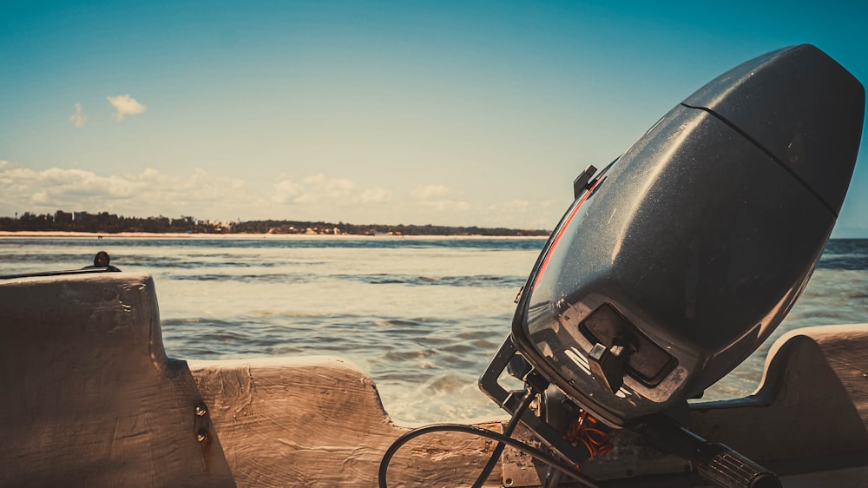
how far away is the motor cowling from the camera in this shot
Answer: 83.1 cm
